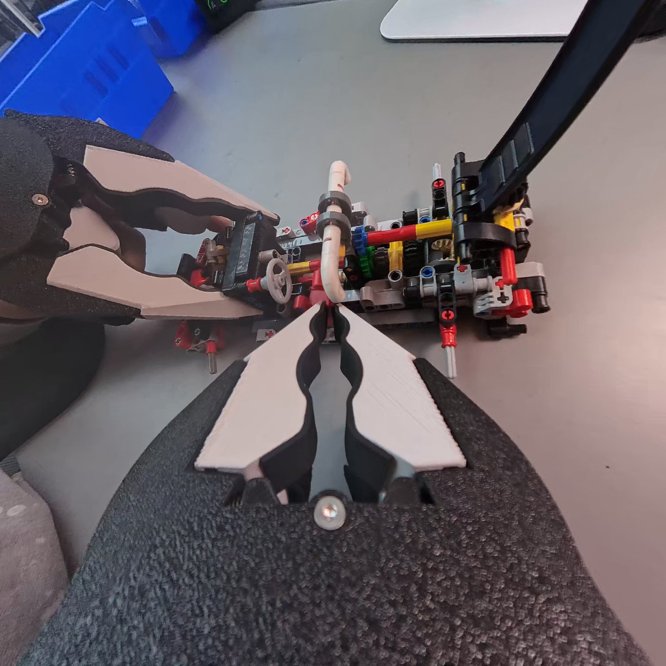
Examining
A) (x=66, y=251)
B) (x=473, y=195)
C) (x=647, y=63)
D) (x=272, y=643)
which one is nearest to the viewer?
(x=272, y=643)

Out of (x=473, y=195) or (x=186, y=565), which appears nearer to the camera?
(x=186, y=565)

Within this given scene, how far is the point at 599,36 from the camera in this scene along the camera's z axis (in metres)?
0.067

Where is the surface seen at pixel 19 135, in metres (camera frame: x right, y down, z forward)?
(-0.149, -0.094, 0.133)

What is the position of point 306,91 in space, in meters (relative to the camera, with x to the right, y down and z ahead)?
(-0.028, -0.248, 0.286)

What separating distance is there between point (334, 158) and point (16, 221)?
20.6 cm

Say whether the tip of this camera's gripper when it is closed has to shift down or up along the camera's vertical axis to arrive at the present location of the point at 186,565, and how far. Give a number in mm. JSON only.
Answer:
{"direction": "down", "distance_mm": 52}

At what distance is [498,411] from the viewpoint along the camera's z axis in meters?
0.134

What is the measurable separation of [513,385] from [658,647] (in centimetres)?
9.3

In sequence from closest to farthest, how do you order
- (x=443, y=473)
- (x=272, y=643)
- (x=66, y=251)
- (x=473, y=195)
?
1. (x=272, y=643)
2. (x=443, y=473)
3. (x=473, y=195)
4. (x=66, y=251)

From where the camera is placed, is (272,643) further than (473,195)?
No

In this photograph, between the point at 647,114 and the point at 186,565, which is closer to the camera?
the point at 186,565

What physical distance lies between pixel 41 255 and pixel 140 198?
0.056 m

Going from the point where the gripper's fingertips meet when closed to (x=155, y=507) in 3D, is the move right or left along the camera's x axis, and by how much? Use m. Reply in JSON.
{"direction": "left", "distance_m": 0.036}

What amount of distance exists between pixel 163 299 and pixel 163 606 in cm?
13.9

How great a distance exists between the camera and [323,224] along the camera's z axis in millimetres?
127

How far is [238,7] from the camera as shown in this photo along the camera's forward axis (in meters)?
0.403

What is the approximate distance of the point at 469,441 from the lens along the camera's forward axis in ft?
0.226

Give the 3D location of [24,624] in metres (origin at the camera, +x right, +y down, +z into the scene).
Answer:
(-0.155, 0.147, 0.141)

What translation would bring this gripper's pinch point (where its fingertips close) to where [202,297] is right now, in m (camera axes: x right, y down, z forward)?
(-0.073, -0.005, 0.003)

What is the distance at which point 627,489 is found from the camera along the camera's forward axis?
110 millimetres

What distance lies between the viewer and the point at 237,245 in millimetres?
164

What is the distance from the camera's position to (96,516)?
0.194 metres

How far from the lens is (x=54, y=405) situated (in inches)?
9.35

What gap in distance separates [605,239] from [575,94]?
103 millimetres

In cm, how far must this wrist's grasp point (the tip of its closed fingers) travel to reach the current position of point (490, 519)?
11.5

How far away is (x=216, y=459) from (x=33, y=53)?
0.684 metres
